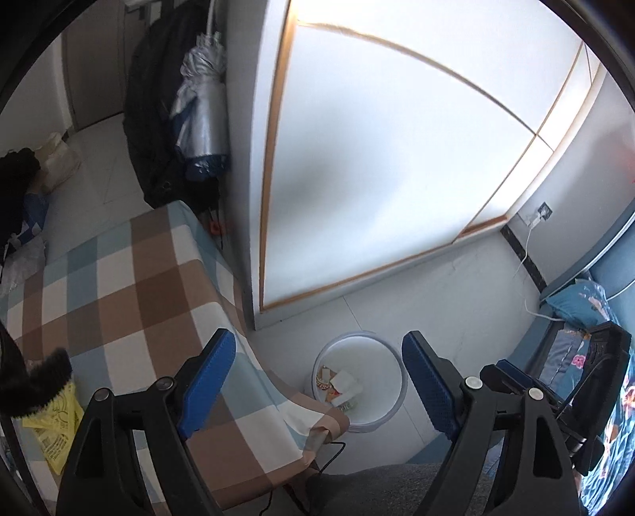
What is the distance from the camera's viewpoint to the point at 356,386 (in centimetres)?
59.2

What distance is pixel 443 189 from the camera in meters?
0.469

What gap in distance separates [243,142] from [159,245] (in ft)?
0.555

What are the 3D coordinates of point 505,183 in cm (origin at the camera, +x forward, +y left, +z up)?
(63.3, -66.9, 30.7)

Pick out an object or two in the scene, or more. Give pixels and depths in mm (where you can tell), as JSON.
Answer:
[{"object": "blue bed", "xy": [584, 349]}, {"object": "silver umbrella", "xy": [199, 107], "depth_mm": 237}, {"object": "round white trash bin", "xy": [387, 405], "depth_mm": 443}, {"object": "yellow bag", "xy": [56, 429]}]

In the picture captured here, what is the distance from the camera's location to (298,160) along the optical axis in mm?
258

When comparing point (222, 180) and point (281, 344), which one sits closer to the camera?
point (222, 180)

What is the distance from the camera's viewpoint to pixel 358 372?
58.8 cm

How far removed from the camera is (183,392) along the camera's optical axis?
64mm

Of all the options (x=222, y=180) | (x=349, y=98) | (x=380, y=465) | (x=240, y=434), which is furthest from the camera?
(x=380, y=465)

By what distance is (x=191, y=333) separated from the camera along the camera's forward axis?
228 mm

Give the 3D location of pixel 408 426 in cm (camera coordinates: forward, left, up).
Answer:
(57.3, -26.6, -45.4)

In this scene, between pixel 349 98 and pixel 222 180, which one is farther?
pixel 222 180

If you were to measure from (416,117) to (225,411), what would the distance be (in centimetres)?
41.2

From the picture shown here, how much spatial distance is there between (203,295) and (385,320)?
0.619m

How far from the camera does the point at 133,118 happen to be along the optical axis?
0.236 m

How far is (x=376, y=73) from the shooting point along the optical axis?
18.7 cm

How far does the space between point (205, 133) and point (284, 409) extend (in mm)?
389
